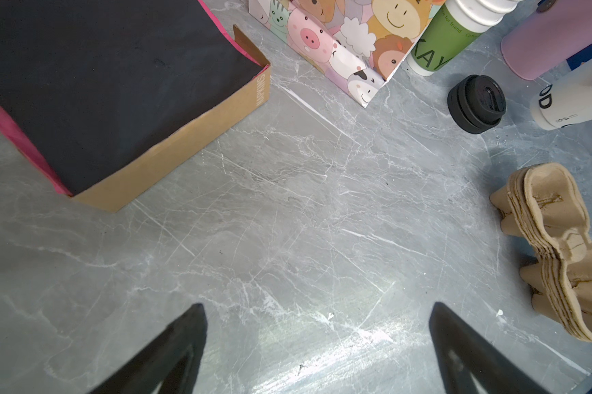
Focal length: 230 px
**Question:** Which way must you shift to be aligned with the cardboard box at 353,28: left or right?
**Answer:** Right, I think.

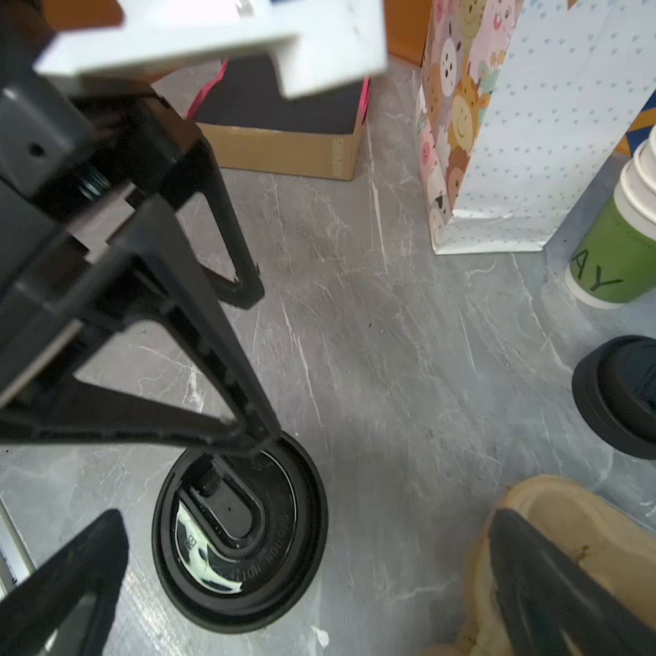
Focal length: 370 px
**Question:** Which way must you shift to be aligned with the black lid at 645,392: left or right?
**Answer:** Right, I think.

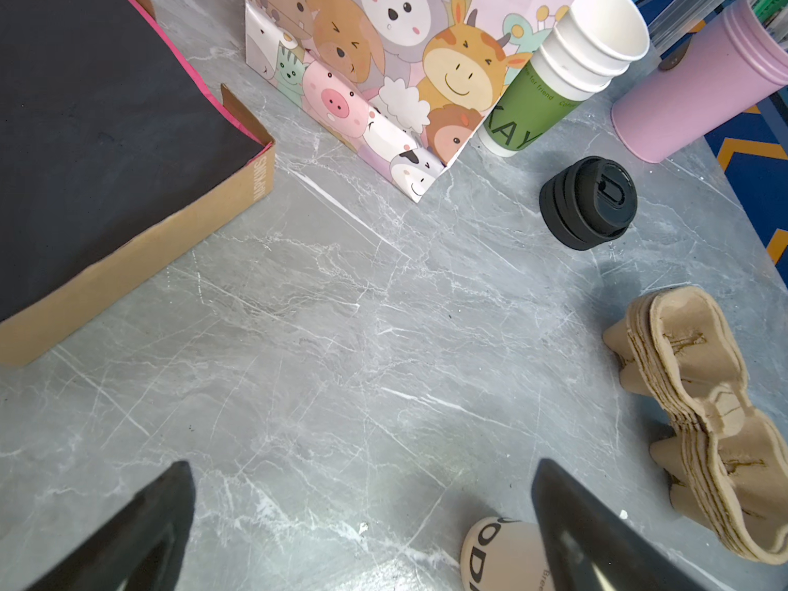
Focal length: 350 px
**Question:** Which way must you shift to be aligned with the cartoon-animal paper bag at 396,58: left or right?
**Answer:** Right, I think.

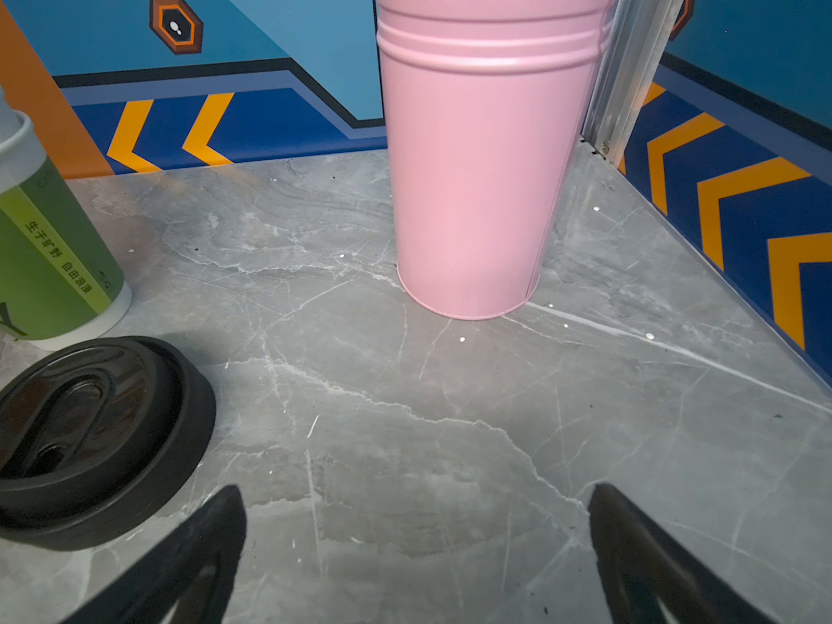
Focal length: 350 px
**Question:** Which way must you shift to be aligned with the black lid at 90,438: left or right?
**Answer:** Left, I think.

